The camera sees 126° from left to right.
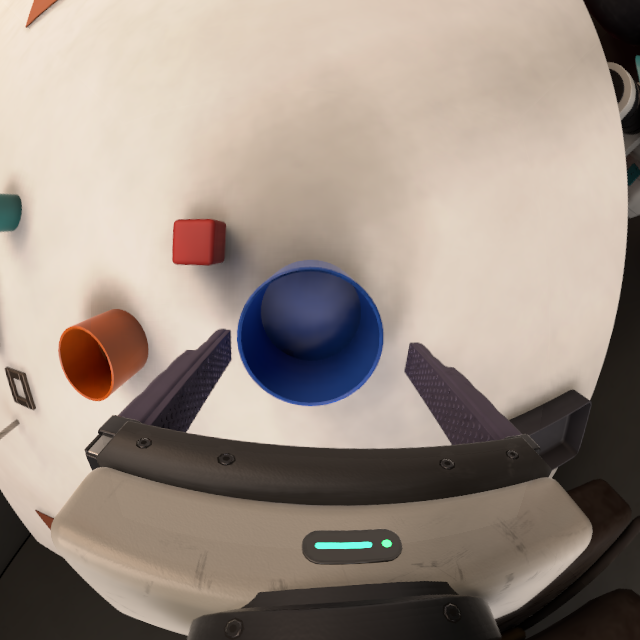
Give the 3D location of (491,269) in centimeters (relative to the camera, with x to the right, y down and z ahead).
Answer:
(16.2, -4.8, 24.0)

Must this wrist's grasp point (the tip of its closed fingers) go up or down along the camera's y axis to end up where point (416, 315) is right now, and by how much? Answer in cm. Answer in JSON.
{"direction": "up", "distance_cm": 2.7}

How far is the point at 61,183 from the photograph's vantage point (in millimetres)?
203

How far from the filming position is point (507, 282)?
24.4 centimetres

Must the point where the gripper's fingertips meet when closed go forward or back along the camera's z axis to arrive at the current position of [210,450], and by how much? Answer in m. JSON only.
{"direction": "back", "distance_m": 0.140}

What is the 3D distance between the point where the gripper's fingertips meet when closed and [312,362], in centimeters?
4.7

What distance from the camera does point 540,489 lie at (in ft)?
0.171

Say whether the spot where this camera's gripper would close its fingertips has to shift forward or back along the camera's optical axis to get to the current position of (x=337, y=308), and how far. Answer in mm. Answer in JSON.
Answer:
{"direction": "forward", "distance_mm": 37}

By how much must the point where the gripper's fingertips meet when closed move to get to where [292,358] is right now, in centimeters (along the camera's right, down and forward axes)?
(-2.4, 1.0, 4.4)

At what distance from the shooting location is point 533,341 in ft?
0.857

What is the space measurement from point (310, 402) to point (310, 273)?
105 mm

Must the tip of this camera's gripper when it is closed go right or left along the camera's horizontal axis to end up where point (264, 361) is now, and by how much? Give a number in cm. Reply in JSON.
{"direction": "left", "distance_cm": 4.1}

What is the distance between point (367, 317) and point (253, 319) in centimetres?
8.4

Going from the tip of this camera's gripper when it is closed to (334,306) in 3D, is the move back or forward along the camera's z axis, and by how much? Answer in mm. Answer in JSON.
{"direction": "forward", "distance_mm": 36}

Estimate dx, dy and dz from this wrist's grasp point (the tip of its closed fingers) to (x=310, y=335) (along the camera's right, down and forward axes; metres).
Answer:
(-0.008, -0.010, 0.042)

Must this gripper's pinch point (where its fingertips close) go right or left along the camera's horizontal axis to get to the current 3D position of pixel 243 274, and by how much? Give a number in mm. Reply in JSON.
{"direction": "left", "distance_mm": 65}

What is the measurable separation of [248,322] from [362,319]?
94 mm

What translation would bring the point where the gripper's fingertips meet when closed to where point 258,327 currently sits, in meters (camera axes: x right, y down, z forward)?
(-0.049, -0.017, 0.022)

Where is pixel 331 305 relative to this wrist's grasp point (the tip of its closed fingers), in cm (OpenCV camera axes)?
(0.9, -3.5, 3.6)

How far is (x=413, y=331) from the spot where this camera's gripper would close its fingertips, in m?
0.097
